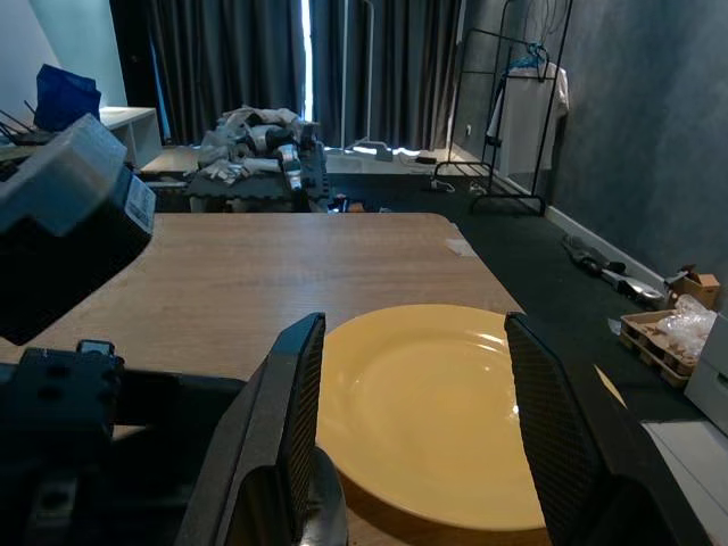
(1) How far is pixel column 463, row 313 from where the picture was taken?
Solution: 380 millimeters
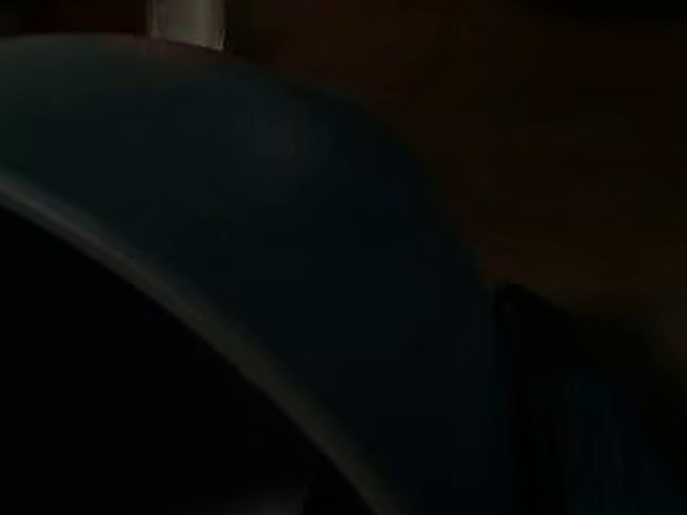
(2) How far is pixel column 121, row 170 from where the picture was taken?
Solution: 60 millimeters
